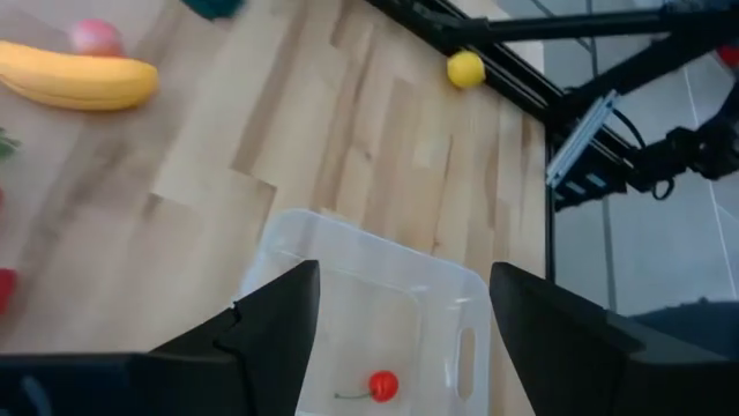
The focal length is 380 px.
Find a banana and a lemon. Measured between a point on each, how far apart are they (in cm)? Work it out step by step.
Banana: pixel (79, 76), depth ≈ 24.6 cm
Lemon: pixel (464, 69), depth ≈ 48.1 cm
Difference in the image plane ≈ 32.8 cm
Depth difference = 48.1 − 24.6 = 23.5 cm
Total distance = √(difference in the image plane² + depth difference²) = √(32.8² + 23.5²) = 40.3 cm
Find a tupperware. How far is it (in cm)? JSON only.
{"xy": [368, 312], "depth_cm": 34.2}
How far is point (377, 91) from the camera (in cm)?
42.5
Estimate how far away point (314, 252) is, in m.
0.33
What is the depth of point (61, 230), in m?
0.24
